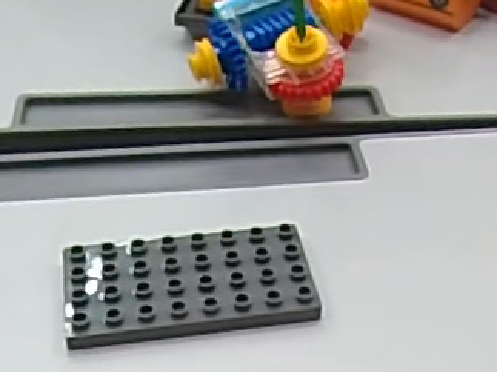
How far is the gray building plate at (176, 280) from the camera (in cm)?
47.2
